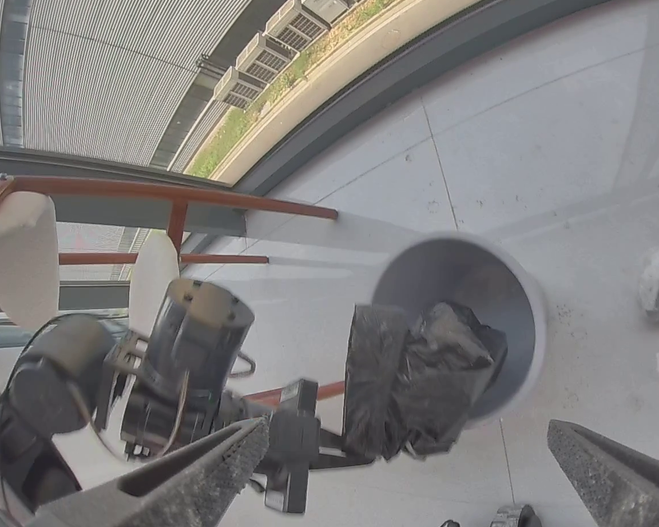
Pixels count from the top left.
The distance between the camera and the spot at (411,295) comes out to 16.8 in.
By my estimate, the spot at (277,71) is 29.4 in from the camera.
From the lens, the spot at (534,138) is about 16.8 in away.
